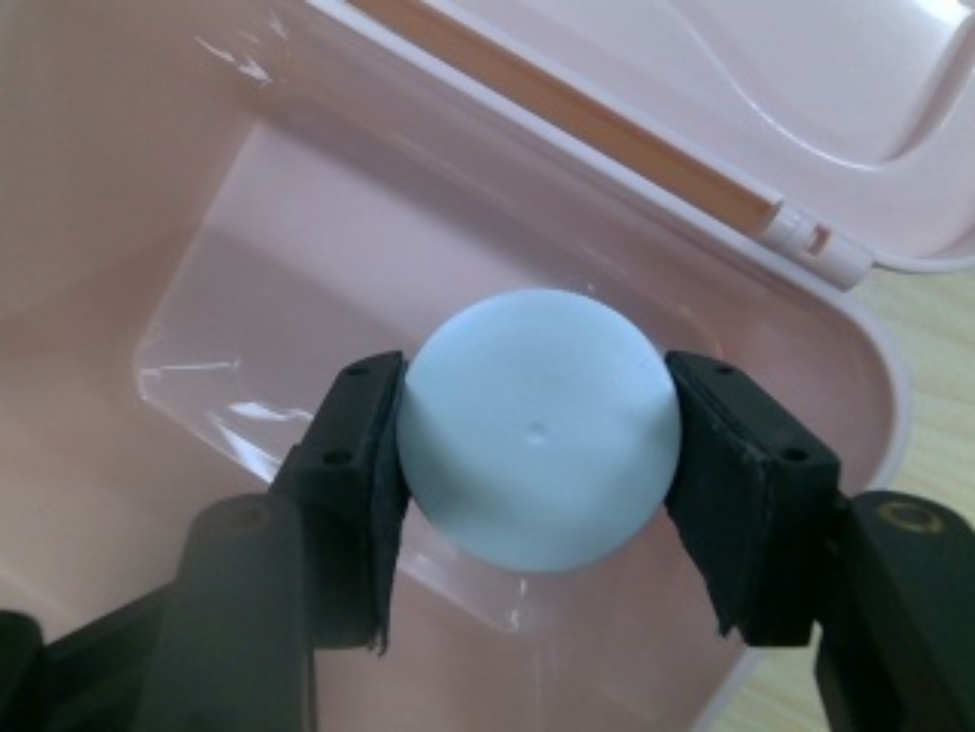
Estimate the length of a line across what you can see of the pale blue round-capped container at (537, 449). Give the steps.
Physical span: about 3.9 cm
Edge pixels: (438, 530), (639, 330)
Span in pixels = sqrt((639 - 438)^2 + (530 - 330)^2) = 284 px
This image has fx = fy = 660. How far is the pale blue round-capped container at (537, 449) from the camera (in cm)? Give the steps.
Depth = focal length * physical span / span in pixels = 660 * 3.9 / 284 = 9.1 cm
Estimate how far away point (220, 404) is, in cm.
27.3
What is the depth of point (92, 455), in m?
0.227
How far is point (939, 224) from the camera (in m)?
0.136
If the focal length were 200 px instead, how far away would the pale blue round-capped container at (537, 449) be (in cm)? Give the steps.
Depth = focal length * physical span / span in pixels = 200 * 3.9 / 284 = 2.7 cm
